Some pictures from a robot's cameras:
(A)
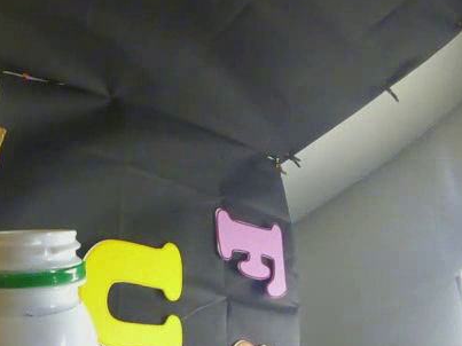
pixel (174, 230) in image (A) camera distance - 870 millimeters
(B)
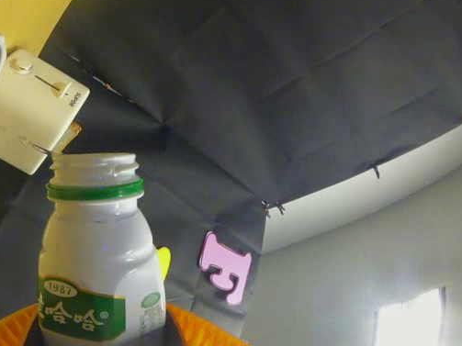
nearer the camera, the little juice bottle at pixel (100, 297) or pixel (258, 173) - the little juice bottle at pixel (100, 297)
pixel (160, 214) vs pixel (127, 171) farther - pixel (160, 214)
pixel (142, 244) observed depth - 101 millimeters
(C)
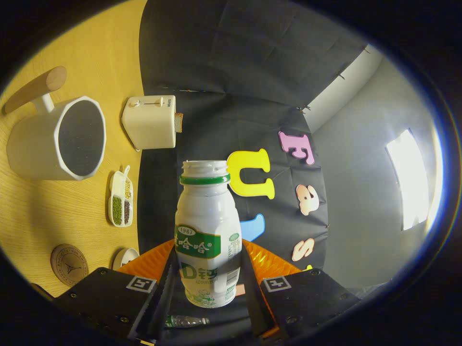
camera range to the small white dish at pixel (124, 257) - 251 millimeters
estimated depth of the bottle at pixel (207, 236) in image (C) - 93 millimeters
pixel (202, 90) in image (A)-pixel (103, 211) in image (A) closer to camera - pixel (103, 211) in image (A)
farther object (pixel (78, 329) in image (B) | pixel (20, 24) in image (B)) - pixel (20, 24) in image (B)
